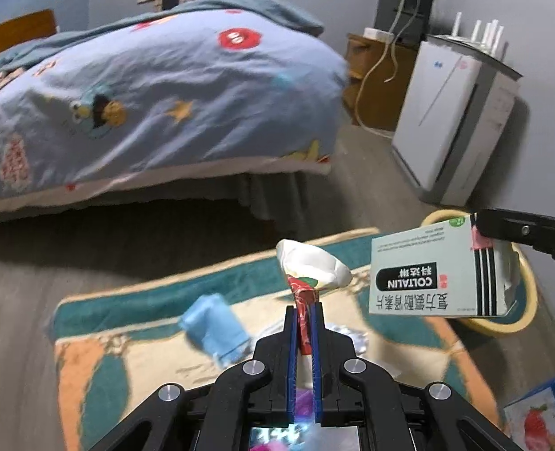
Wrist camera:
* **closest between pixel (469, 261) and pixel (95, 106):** Pixel (469, 261).
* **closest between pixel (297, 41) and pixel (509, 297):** Pixel (509, 297).
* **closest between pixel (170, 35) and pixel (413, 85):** Pixel (170, 35).
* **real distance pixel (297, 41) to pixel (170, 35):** 9.8 inches.
